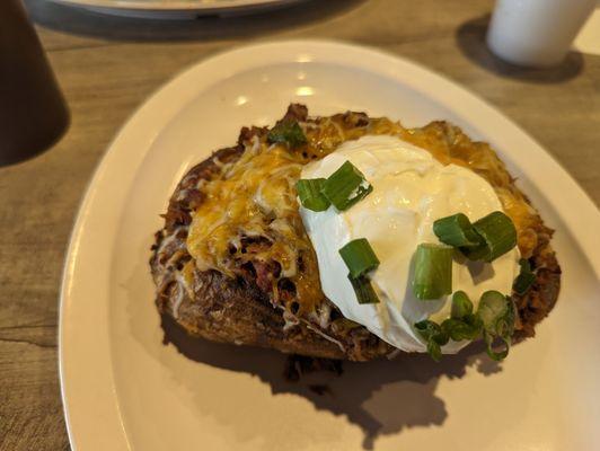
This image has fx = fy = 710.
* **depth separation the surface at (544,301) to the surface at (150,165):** 5.5 cm.
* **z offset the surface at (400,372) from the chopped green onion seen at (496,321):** 4.8 cm.
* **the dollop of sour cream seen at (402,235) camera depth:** 24.1 cm.
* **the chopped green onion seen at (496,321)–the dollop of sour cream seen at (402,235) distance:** 4.3 cm.
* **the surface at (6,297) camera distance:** 30.5 cm.
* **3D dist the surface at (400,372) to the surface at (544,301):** 6.4 cm.
